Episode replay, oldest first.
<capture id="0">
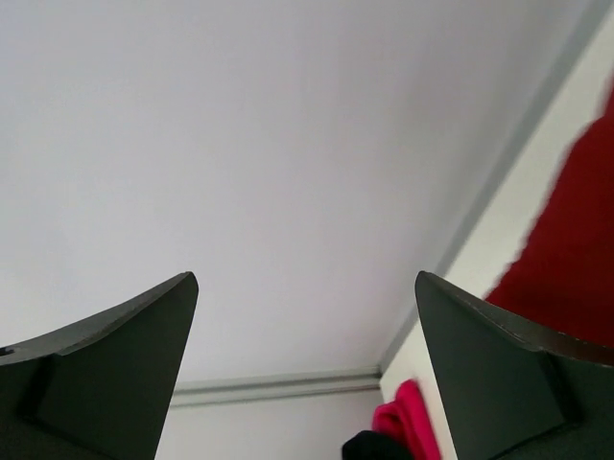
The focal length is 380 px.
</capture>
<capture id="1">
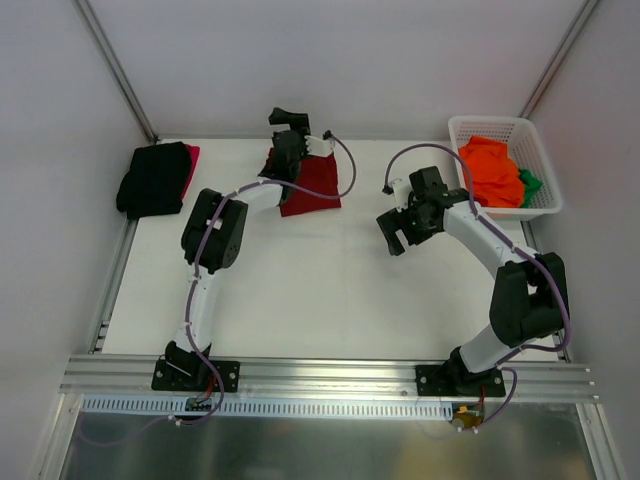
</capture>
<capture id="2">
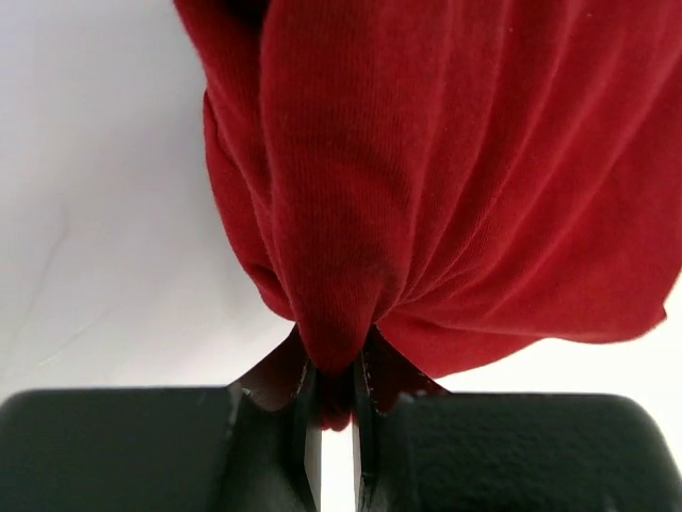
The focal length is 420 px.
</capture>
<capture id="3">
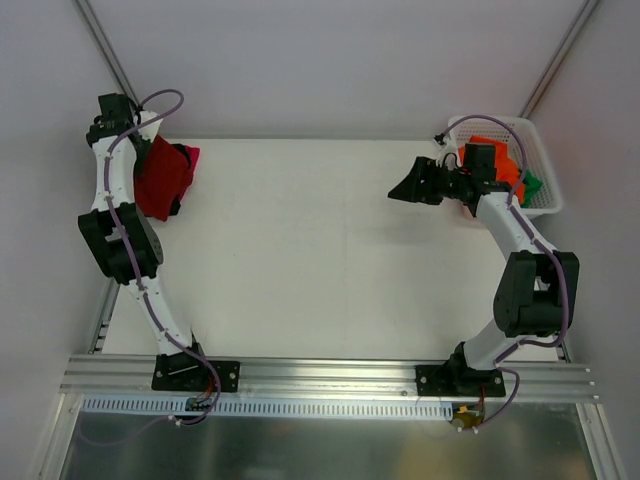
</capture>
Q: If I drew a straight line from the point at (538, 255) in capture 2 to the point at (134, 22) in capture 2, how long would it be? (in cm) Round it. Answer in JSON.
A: {"result_cm": 20}
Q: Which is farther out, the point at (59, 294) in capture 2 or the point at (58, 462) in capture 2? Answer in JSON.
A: {"result": "point at (59, 294) in capture 2"}
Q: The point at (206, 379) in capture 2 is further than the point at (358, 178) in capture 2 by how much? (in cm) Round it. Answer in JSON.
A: {"result_cm": 13}
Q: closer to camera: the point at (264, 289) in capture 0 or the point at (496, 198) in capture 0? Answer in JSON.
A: {"result": "point at (496, 198) in capture 0"}
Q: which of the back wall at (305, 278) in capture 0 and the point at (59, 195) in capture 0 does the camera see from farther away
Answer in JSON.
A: {"result": "back wall at (305, 278) in capture 0"}
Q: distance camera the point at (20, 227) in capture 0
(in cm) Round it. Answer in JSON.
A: {"result_cm": 29}
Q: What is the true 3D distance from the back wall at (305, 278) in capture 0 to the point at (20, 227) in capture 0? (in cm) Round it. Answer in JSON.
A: {"result_cm": 25}
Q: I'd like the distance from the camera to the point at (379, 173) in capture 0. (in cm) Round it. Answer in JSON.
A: {"result_cm": 29}
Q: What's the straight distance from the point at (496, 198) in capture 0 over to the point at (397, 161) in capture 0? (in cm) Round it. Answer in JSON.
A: {"result_cm": 8}
